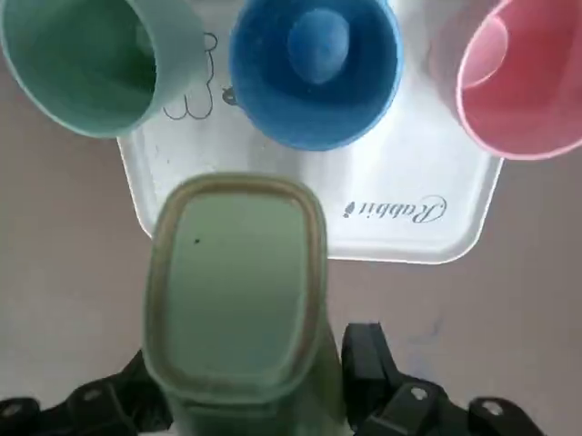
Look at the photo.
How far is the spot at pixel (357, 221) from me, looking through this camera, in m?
0.316 m
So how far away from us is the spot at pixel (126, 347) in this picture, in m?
0.445 m
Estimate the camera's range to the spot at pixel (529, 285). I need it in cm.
33.5 cm
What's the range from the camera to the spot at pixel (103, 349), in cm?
45.2 cm
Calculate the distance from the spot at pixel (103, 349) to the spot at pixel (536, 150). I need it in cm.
50.3 cm
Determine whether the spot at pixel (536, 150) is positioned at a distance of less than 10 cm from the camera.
nope
